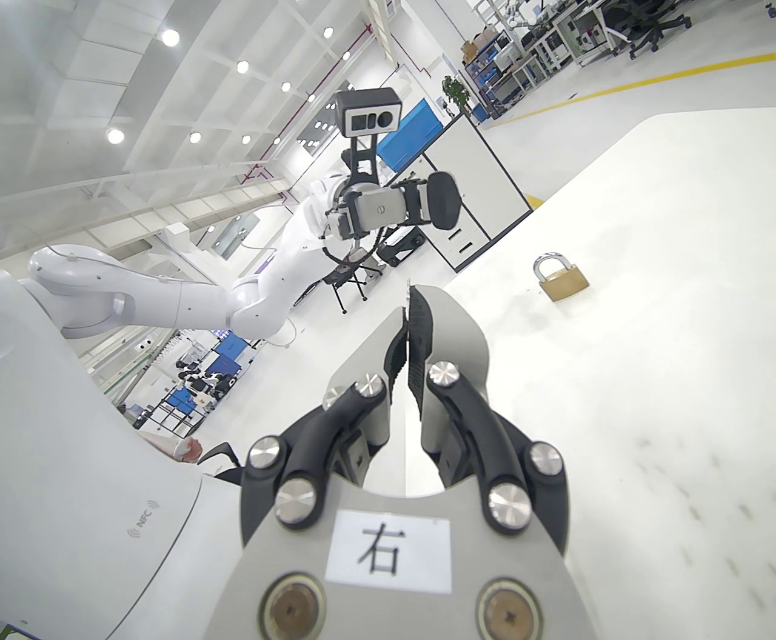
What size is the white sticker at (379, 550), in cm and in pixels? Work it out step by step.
True size: about 2.2 cm
Endpoints: (330, 546), (450, 556)
Size in the image = sqrt((450 - 330)^2 + (556 - 546)^2) = 120 px
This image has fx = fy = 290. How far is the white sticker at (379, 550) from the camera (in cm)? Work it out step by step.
Depth = focal length * true size / size in the image = 290 * 2.2 / 120 = 5.3 cm
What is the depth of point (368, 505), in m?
0.057
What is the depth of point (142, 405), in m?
4.199
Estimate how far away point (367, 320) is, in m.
3.065
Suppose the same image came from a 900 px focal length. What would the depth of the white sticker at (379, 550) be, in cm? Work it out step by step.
Depth = focal length * true size / size in the image = 900 * 2.2 / 120 = 16.5 cm
